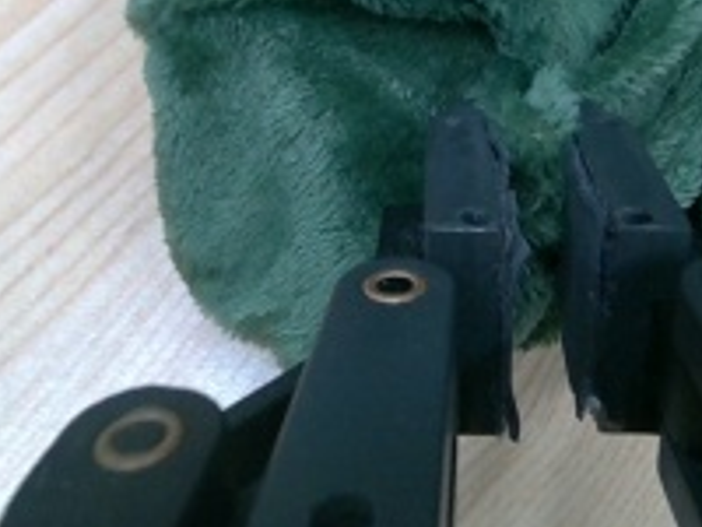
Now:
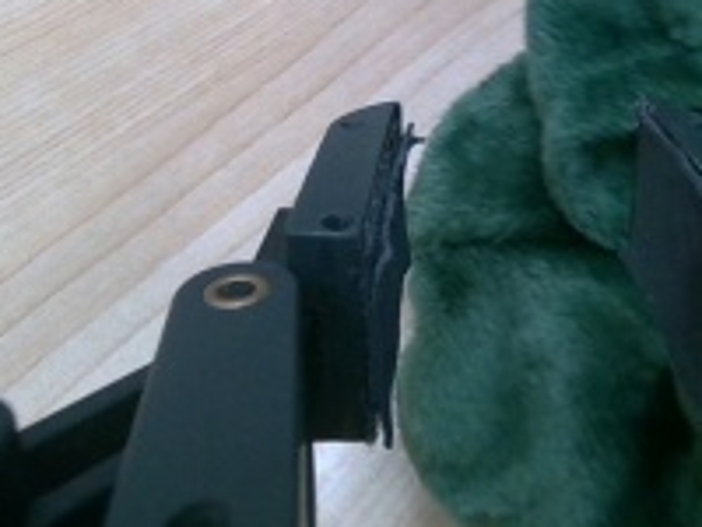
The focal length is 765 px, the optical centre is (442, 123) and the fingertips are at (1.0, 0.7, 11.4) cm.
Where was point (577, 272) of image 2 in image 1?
[326, 36]
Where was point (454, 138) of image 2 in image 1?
out of view
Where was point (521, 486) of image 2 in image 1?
[286, 277]
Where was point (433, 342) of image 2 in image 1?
[171, 128]
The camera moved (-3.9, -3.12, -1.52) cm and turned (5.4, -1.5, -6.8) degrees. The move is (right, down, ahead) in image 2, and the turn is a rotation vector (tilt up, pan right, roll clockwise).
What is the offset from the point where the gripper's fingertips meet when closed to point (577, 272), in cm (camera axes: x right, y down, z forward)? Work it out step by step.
Same point in image 1: (326, 36)
Lens distortion: small
Corrected for the turn = (326, 36) rotated by (-5.4, 1.5, 6.8) degrees = (354, 97)
Shift in x = 354 - 577 = -223 px
Pixels from centre = 354 - 442 = -88 px
Depth = (focal length * move right - pixels from centre * move ahead) / shift = (765 * (-3.9) - (-88) * (-1.52)) / (-223) = (-2983.5 - 133.76) / (-223) = -3117.26 / (-223) = 14.0 cm
Right of the camera = (x - centre x) * depth / focal length = (577 - 442) * 14.0 / 765 = 2.5 cm
Down from the camera = (y - centre y) * depth / focal length = (272 - 123) * 14.0 / 765 = 2.7 cm
From the fingertips = (right, down, depth) - fingertips = (2.5, 2.7, 14.0) - (1.0, 0.7, 11.4) = (1.5, 2.0, 2.6) cm
Between the fingers? no
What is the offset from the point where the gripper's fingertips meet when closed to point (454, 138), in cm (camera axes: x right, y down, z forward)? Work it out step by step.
Same point in image 1: out of view, so can't triangulate
Depth ~ 15.1 cm
Right of the camera = (x - centre x) * depth / focal length = (454 - 442) * 15.1 / 765 = 0.2 cm
Down from the camera = (y - centre y) * depth / focal length = (138 - 123) * 15.1 / 765 = 0.3 cm
From the fingertips = (right, down, depth) - fingertips = (0.2, 0.3, 15.1) - (1.0, 0.7, 11.4) = (-0.8, -0.4, 3.7) cm
Between the fingers? no
